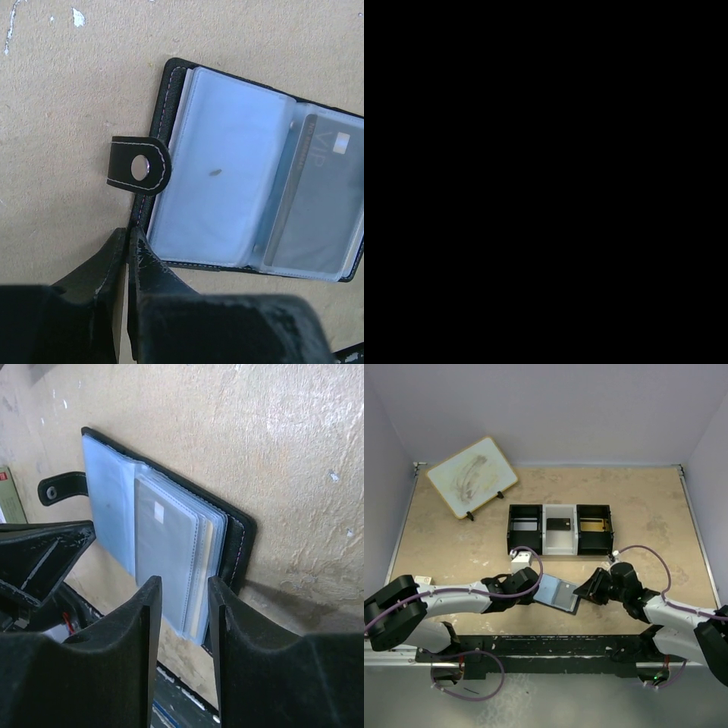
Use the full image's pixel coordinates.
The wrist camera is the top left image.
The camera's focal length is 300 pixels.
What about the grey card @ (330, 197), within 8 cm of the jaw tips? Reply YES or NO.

NO

